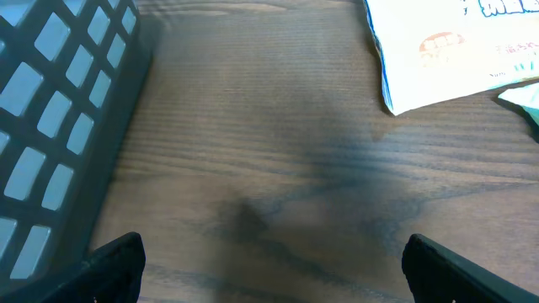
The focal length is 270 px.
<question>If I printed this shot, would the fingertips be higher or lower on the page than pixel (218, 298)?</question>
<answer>higher</answer>
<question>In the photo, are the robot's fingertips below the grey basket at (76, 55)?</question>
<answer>yes</answer>
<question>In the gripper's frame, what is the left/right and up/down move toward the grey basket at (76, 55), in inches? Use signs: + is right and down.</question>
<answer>[-5, -2]</answer>
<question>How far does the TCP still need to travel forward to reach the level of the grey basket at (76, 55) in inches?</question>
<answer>4</answer>
